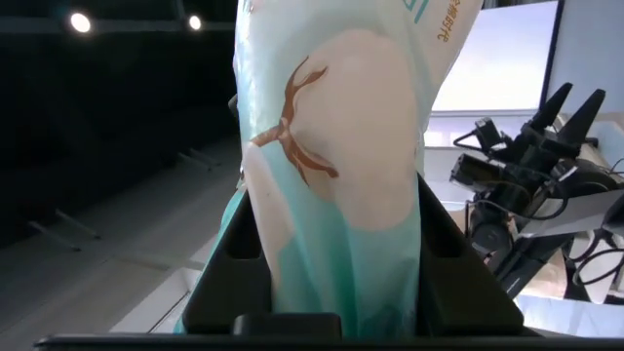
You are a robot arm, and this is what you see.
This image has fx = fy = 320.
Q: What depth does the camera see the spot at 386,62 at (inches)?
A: 2.8
